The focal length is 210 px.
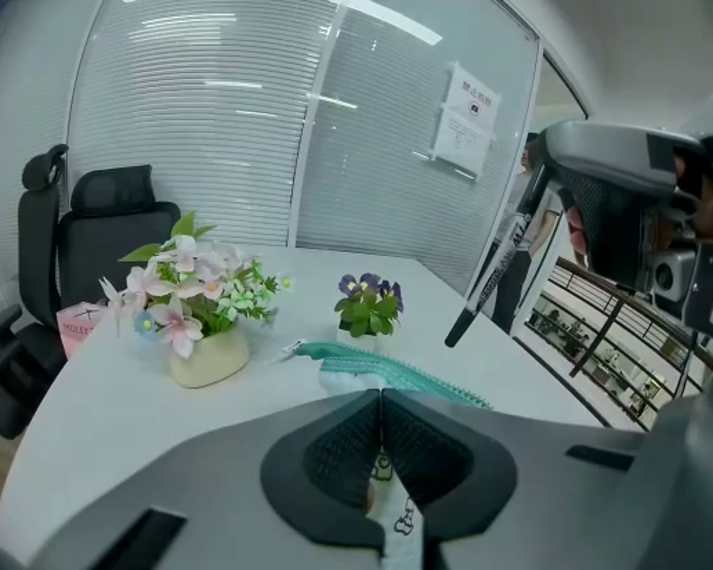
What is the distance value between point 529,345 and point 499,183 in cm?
184.0

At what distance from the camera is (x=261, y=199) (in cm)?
73.3

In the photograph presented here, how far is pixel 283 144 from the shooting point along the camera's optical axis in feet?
2.184

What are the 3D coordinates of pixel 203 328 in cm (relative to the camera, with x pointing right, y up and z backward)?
(-20.2, -5.6, -24.3)

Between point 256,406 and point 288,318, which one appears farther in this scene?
point 288,318

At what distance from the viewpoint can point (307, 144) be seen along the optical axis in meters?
0.680

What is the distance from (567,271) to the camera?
141.2 cm

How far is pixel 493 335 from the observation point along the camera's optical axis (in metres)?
0.493

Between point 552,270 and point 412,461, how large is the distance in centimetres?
230.1

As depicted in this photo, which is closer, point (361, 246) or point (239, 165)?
point (239, 165)

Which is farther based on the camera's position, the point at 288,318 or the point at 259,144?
the point at 259,144

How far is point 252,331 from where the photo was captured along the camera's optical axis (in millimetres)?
374

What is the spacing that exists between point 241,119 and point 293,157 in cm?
23.6

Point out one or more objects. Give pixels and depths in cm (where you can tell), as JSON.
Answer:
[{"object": "pouch", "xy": [387, 371], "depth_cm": 12.7}, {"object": "pen", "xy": [487, 285], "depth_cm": 11.2}, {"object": "table", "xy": [104, 394]}]

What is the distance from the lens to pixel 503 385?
0.332m

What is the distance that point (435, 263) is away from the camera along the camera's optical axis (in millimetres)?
1099

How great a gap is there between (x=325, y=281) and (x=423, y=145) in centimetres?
73.6

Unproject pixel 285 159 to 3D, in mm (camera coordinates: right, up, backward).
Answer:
(-267, 457, -692)
